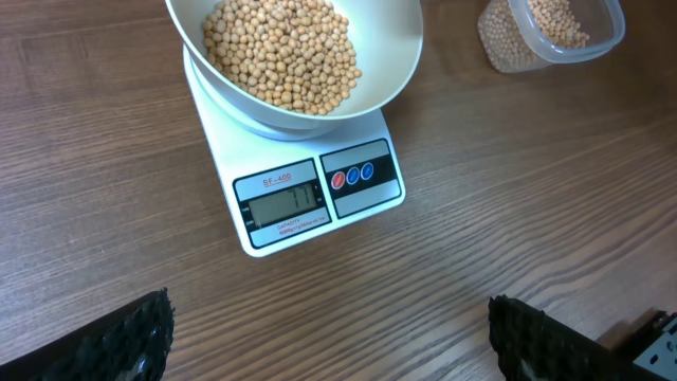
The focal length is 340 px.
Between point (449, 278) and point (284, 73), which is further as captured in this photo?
point (449, 278)

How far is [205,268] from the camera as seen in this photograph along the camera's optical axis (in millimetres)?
258

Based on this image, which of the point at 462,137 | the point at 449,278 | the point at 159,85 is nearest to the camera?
the point at 159,85

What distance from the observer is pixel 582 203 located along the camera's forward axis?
16.47 inches

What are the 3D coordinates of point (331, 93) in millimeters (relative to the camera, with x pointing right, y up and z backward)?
(-7, 77, -272)

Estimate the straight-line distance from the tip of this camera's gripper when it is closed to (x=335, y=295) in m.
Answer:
0.202

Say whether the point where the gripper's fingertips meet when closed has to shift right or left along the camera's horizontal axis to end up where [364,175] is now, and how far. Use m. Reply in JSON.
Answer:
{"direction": "right", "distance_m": 0.022}

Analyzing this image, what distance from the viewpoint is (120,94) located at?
0.258m

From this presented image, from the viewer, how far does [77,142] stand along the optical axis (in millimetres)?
243

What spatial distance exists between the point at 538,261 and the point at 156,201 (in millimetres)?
383

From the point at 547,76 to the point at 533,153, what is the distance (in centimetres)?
11.6

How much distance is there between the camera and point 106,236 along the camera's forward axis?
239 mm

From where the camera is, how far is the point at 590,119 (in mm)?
455

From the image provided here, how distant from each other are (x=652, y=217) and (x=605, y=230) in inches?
4.01

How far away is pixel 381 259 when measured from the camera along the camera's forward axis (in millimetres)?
310

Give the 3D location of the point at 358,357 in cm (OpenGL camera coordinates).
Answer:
(1.5, -13.9, -28.7)

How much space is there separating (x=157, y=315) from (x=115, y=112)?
0.739 feet

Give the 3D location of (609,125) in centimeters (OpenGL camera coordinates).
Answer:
(37.1, 9.1, -46.7)

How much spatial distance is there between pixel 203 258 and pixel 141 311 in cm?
18.7

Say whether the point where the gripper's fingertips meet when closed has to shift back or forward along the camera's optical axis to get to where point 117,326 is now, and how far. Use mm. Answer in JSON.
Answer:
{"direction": "back", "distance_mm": 22}

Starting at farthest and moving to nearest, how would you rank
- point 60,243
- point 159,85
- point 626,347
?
point 626,347, point 159,85, point 60,243

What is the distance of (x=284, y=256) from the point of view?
28.0 cm

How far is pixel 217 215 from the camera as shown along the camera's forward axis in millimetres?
267

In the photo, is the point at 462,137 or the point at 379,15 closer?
the point at 379,15

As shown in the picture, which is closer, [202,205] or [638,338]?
[202,205]

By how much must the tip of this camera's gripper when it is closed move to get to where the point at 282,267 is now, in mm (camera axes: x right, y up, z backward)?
(-45, -28, -183)

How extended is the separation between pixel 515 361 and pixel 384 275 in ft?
0.734
